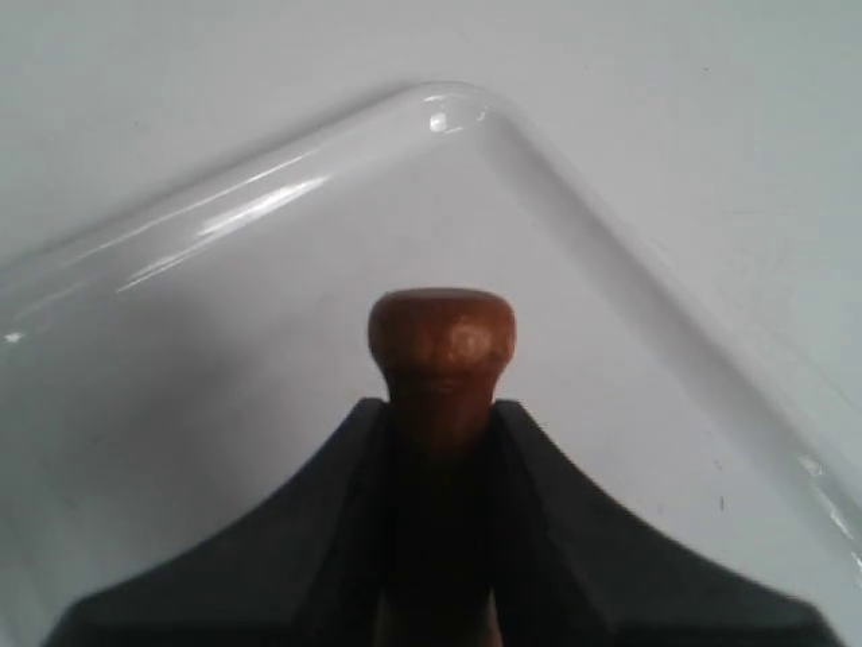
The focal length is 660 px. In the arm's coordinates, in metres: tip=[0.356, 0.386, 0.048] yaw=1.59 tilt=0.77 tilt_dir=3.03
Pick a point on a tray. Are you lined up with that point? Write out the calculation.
Tray: pixel (183, 356)
Spot straight below the gripper: (438, 482)
Offset right in the image ~ -0.062 m
Offset up in the image ~ 0.040 m
Image right, in the arm's axes = (cos(yaw), sin(yaw)) = (cos(1.59), sin(1.59)) = (-0.019, 1.000)
Image up, in the arm's axes = (-sin(yaw), cos(yaw)) = (-1.000, -0.019)
Move = offset right * image right + offset up * image up = -0.062 * (-0.019, 1.000) + 0.040 * (-1.000, -0.019) = (-0.039, -0.063) m
Target = tip + move = (0.356, 0.386) + (-0.039, -0.063) = (0.317, 0.323) m
Distance to move = sqrt((-0.039)**2 + (-0.063)**2) = 0.074 m
Lined up (within 0.02 m)? 0.074 >= 0.02, so no
